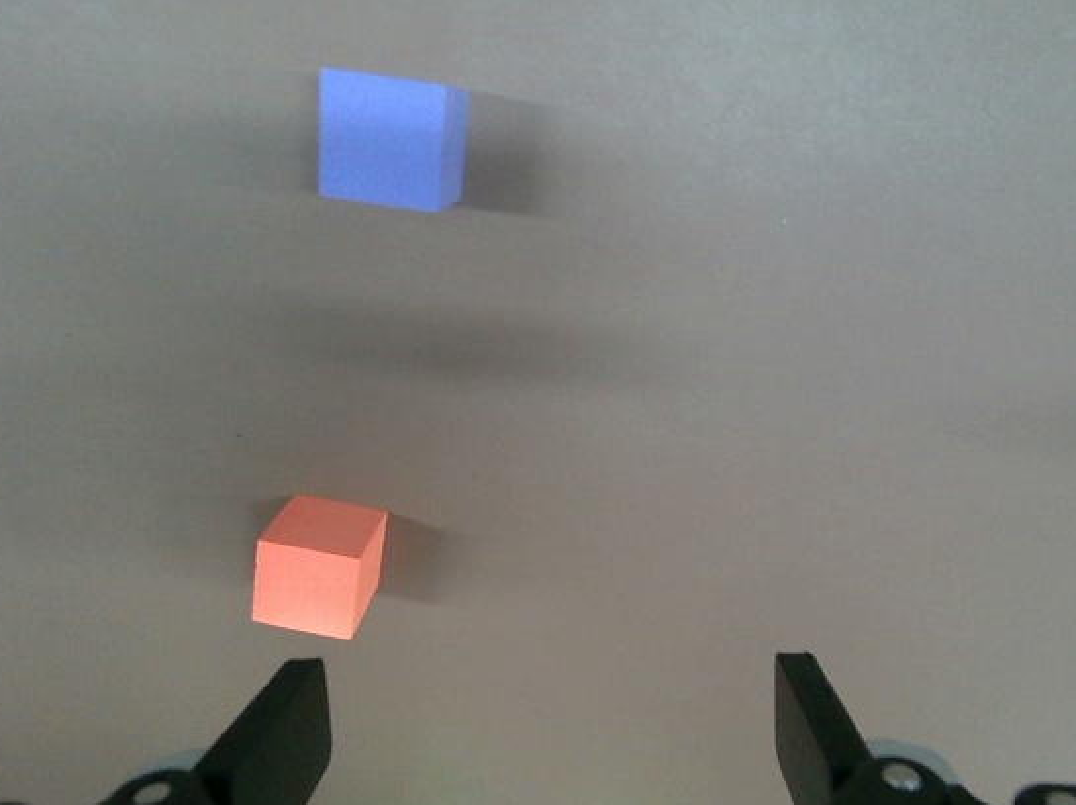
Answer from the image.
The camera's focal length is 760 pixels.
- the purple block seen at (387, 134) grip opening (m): 0.074
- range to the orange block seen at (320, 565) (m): 0.452
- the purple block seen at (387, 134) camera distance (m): 0.363
